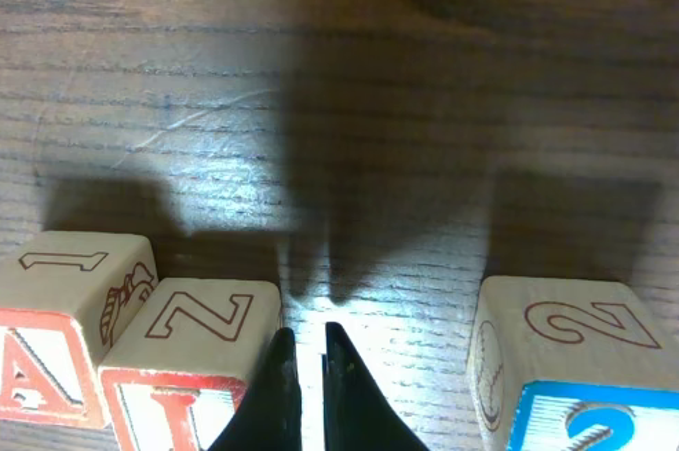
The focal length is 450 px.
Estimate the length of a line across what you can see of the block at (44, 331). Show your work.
Physical size: about 4.1 cm
Edges: (38, 422), (52, 232)
Apparent size = sqrt((52 - 38)^2 + (422 - 232)^2) = 191 px
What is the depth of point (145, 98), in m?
0.092
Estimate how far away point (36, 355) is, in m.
0.084
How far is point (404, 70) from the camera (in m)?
0.082
